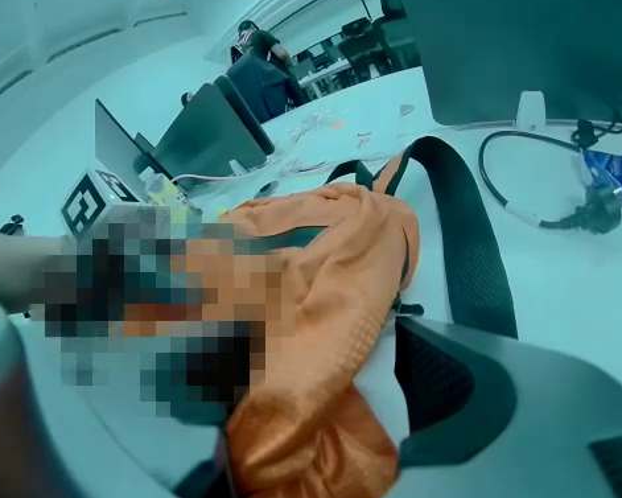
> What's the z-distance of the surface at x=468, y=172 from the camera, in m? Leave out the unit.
0.165
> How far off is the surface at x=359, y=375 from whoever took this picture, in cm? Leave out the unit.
13.9
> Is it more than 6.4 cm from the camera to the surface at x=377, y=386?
Yes.
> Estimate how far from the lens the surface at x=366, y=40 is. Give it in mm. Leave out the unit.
1349
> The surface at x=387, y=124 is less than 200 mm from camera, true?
No.
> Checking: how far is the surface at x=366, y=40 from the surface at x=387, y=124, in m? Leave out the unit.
2.209
